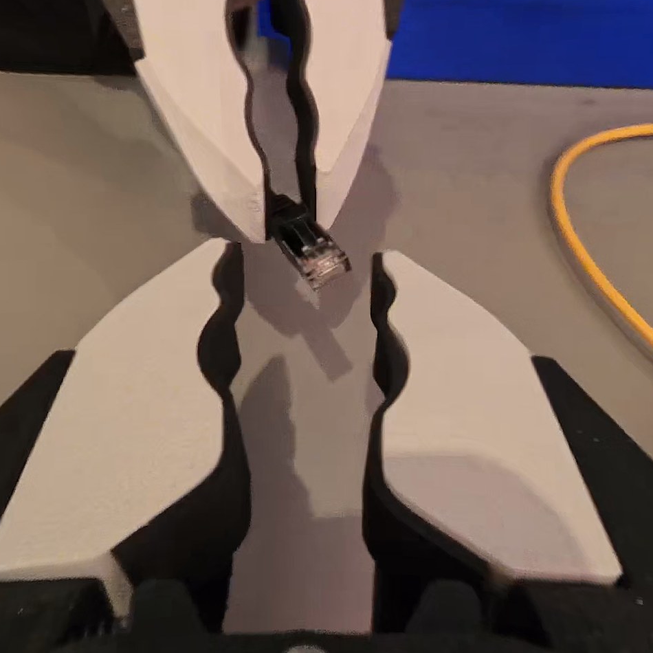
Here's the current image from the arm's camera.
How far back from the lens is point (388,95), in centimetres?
32.3 centimetres
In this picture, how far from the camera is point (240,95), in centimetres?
13.9 centimetres
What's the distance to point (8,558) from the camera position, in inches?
2.4 inches
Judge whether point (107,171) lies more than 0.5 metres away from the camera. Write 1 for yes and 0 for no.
0
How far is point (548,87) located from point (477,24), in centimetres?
7.0 centimetres
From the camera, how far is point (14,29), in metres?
0.301 metres
